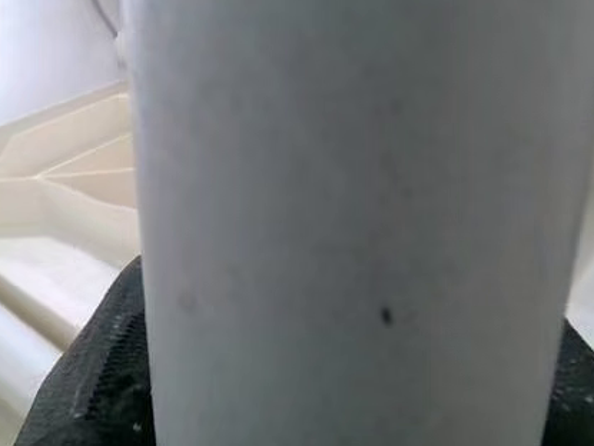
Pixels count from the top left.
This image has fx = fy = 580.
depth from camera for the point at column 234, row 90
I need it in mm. roughly 50 millimeters
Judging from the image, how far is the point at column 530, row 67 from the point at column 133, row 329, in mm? roughly 49 millimeters
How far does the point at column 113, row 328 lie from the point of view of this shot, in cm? roughly 6.7 centimeters
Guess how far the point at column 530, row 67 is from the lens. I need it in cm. roughly 5.0 centimeters
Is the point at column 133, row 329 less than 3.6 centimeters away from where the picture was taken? no
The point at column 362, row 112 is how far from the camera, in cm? roughly 4.8 centimeters
